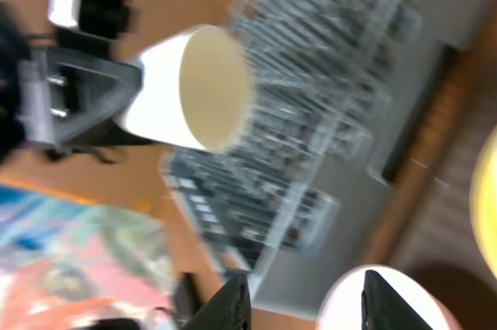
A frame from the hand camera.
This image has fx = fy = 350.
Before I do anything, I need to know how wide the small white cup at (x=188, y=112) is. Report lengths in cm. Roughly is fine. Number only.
7
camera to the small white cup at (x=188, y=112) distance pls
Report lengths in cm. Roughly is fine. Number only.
21
